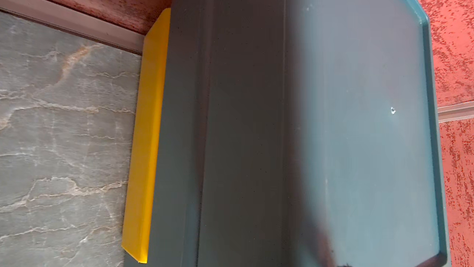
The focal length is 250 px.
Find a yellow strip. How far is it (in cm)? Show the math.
Position in the image: (149, 108)
Endpoints: (133, 257), (158, 18)
Span in pixels = sqrt((158 - 133)^2 + (257 - 18)^2) = 240 px
Actual span ≈ 19.8 cm
Distance = focal length * actual span / span in pixels = 250 * 19.8 / 240 = 20.6 cm
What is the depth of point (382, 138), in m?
0.139
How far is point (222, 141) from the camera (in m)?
0.123
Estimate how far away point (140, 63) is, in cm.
27.0
